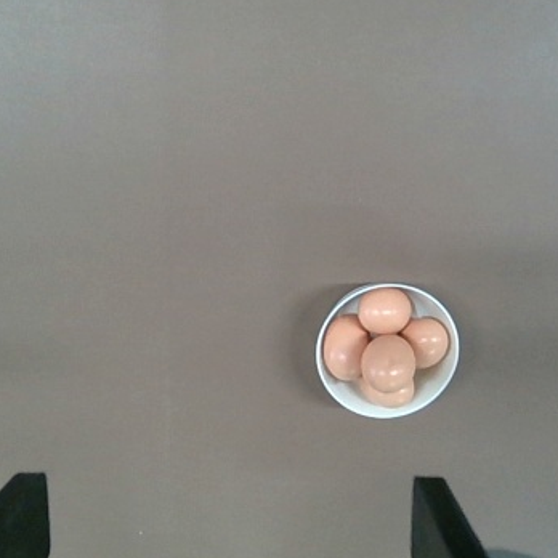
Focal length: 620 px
Q1. would moving the topmost egg at column 385, row 308 left put more distance between it and the gripper? Write 1 for yes and 0 for no.
A1. 0

Q2. Would moving right or moving left take the gripper away from the white bowl at column 430, row 380?
A2. left

Q3. Quick one: left or right to back the gripper off from the brown egg at column 427, row 334?
A3. left

